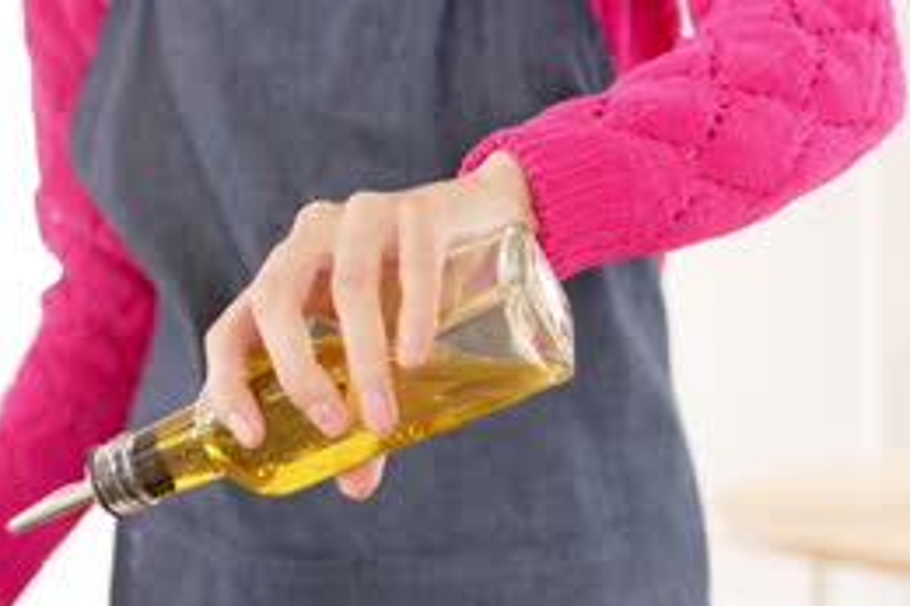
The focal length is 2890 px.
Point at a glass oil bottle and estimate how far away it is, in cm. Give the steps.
Pixel: (435, 397)
Edges: (15, 530), (568, 306)
Apparent span = √((568 − 15)² + (530 − 306)²) = 597 px
Real span ≈ 22.3 cm
Distance = focal length × real span ÷ apparent span = 2890 × 22.3 ÷ 597 = 108.0 cm
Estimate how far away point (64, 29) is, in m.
1.452
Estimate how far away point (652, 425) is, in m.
1.425
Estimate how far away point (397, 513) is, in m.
1.397
